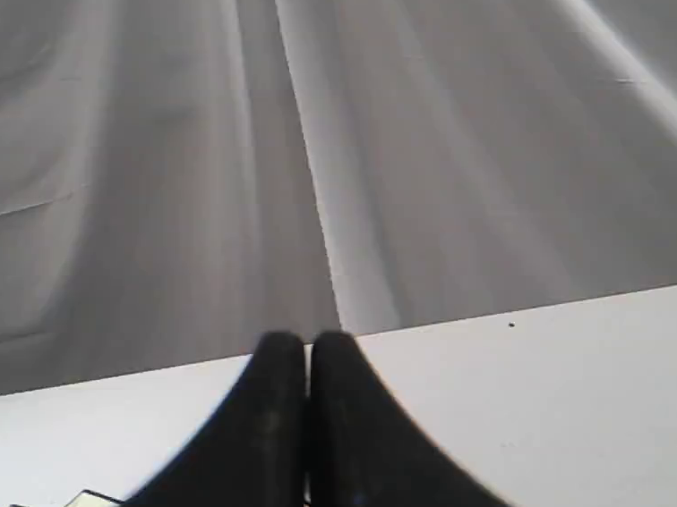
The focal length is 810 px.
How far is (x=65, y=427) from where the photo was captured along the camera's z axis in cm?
70.5

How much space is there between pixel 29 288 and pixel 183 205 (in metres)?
0.35

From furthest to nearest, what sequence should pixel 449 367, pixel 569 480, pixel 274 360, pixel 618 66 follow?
pixel 618 66 → pixel 449 367 → pixel 569 480 → pixel 274 360

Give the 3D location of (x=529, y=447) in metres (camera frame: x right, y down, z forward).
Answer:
(0.126, 0.128, 0.556)

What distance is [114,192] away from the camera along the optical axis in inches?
55.63

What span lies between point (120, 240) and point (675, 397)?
3.533 feet

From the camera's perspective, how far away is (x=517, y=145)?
4.289 ft

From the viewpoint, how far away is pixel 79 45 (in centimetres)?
132.0

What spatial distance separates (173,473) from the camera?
7.6cm

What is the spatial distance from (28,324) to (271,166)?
0.57 m

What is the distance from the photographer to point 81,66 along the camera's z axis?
4.376ft

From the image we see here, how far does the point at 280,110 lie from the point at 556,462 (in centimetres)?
91.0

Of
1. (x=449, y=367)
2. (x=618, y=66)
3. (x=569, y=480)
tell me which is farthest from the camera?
(x=618, y=66)

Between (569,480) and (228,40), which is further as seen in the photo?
(228,40)

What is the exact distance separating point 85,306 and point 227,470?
149.2 cm

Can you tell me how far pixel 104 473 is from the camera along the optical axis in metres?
0.63

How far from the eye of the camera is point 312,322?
56.42 inches

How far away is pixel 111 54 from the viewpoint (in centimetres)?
132.4

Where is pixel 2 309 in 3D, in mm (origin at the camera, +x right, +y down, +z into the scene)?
(-633, 106, 1521)

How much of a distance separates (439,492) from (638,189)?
52.22 inches

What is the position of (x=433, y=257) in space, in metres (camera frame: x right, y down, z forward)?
(0.160, 0.007, 1.373)

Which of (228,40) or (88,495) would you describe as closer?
(88,495)
